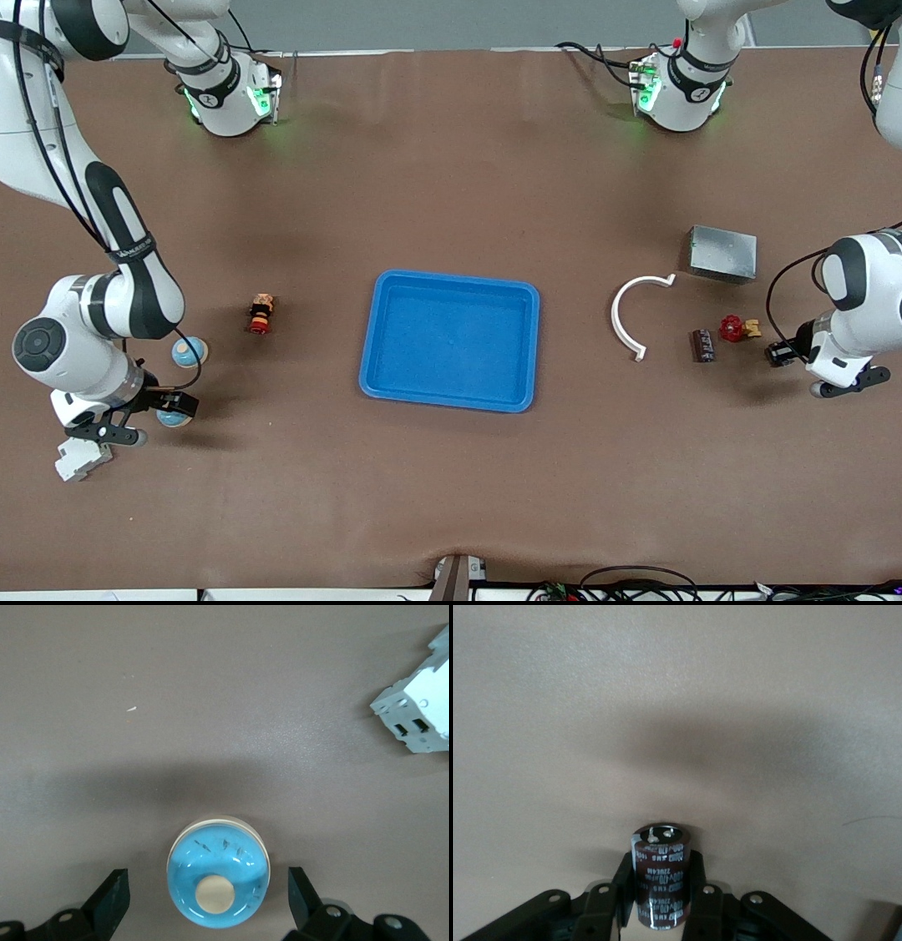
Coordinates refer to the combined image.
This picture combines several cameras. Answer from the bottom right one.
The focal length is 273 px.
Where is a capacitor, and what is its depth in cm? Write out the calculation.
Location: (659, 874)
Edges: (635, 876), (688, 876)
Size in the image = 688 − 635 = 53 px
True size ≈ 2.7 cm
Distance from the camera = focal length × true size / size in the image = 273 × 2.7 / 53 = 13.9 cm
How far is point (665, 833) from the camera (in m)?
0.142
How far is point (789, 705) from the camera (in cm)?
13.5
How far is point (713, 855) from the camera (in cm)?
15.7
